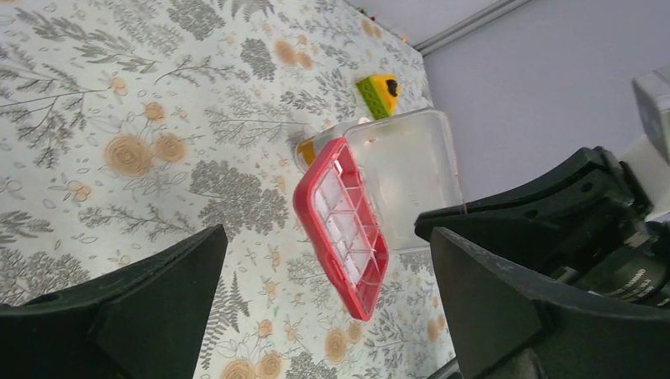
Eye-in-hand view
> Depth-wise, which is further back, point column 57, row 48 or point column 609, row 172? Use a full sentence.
Of point column 57, row 48 and point column 609, row 172, the more remote from the camera is point column 57, row 48.
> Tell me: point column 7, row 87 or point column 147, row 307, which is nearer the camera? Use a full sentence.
Between point column 147, row 307 and point column 7, row 87, the nearer to the camera turns out to be point column 147, row 307.
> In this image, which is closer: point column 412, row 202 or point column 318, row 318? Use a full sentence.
Weighing point column 412, row 202 against point column 318, row 318 for camera distance, the nearer is point column 412, row 202.
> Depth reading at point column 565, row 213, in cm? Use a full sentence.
Relative to the camera, point column 565, row 213 sits at a depth of 20.7 centimeters.
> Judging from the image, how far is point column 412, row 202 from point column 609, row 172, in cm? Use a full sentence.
The vector from point column 412, row 202 to point column 609, row 172 has a length of 11.8 centimeters.
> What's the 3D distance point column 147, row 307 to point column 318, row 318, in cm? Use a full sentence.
Between point column 147, row 307 and point column 318, row 318, the distance is 38.5 centimeters.
